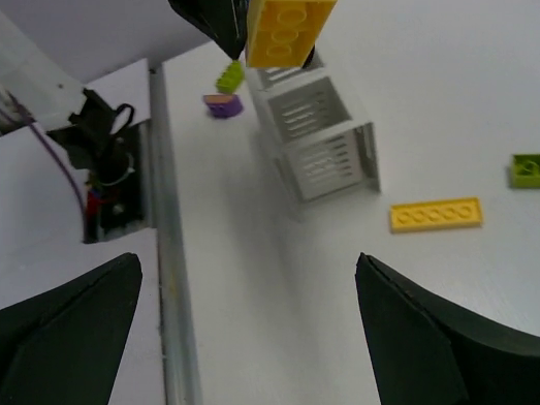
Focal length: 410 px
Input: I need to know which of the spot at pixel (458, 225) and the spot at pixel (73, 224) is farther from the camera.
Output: spot at pixel (73, 224)
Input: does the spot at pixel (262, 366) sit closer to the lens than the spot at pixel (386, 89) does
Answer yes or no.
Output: Yes.
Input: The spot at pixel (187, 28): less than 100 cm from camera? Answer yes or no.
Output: Yes.
